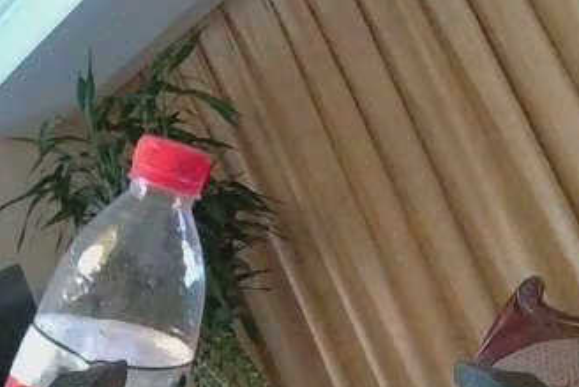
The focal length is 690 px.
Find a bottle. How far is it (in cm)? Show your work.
Position in the image: (122, 299)
Edge pixels: (65, 259), (201, 308)
Apparent span = √((201 - 65)² + (308 - 259)²) = 145 px
Actual span ≈ 6.1 cm
Distance = focal length · actual span / apparent span = 690 · 6.1 / 145 = 29.0 cm
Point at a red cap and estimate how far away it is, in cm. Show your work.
Position in the image: (170, 165)
Edge pixels: (164, 186), (178, 144)
Apparent span = √((178 - 164)² + (186 - 144)²) = 44 px
Actual span ≈ 1.8 cm
Distance = focal length · actual span / apparent span = 690 · 1.8 / 44 = 28.2 cm
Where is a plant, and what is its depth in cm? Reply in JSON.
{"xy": [80, 166], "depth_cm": 245.9}
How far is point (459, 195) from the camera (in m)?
2.42
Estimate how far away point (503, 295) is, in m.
2.38
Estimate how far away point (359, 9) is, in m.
2.55
